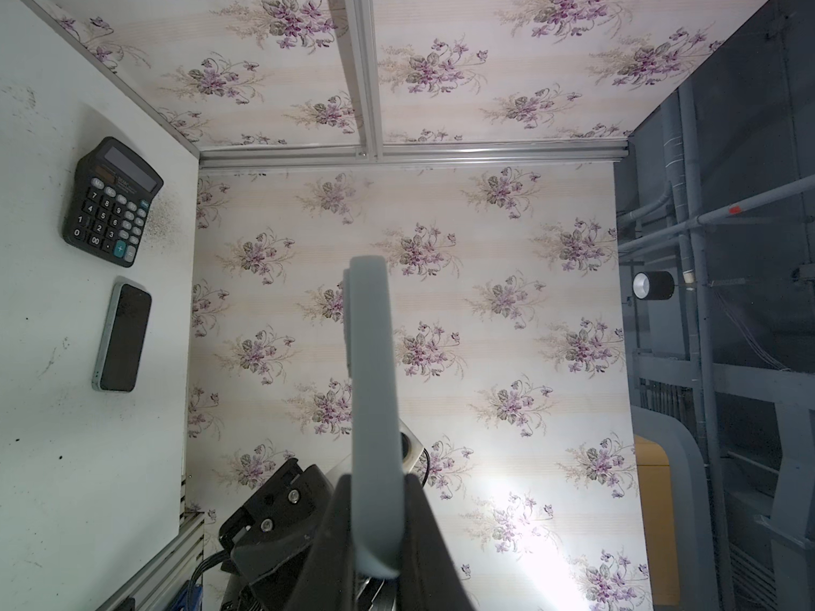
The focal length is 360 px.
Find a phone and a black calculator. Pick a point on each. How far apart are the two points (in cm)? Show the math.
Phone: pixel (123, 337), depth: about 54.3 cm
Black calculator: pixel (119, 183), depth: about 51.5 cm
Gap in the image plane: about 20.9 cm
Depth gap = 54.3 - 51.5 = 2.8 cm
Total distance = sqrt(gap in the image plane^2 + depth gap^2) = sqrt(20.9^2 + 2.8^2) = 21.1 cm
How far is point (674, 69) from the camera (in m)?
0.614
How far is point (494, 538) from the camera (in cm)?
76.5
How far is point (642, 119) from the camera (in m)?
0.741
